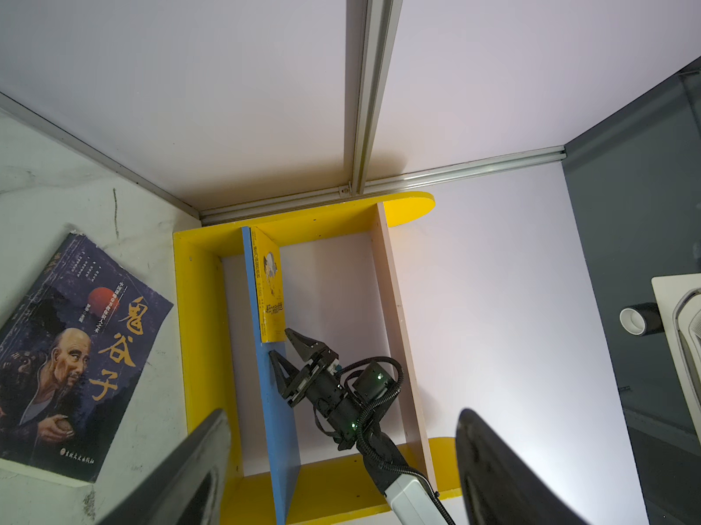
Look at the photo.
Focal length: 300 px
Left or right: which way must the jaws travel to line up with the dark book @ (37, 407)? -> Left.
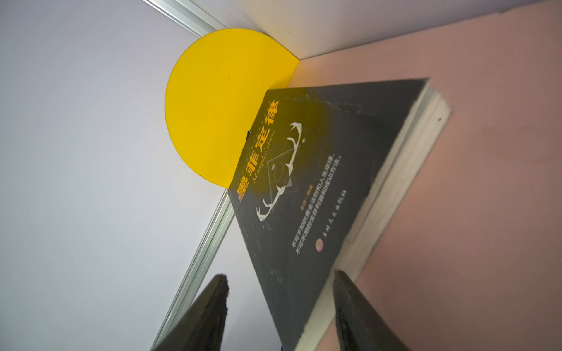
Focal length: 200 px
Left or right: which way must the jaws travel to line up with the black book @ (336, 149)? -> Right.
